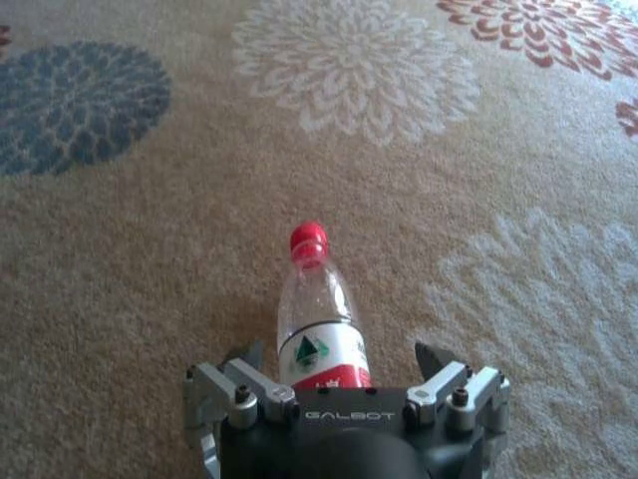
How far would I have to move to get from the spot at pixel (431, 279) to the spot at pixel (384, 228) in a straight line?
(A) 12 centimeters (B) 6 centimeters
B
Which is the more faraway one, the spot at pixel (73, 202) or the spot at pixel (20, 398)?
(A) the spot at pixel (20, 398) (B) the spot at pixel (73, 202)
B
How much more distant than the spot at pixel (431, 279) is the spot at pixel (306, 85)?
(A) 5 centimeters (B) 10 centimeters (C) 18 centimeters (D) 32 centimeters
C
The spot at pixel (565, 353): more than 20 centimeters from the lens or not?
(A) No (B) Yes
B
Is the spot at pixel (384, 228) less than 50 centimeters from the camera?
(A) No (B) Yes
B
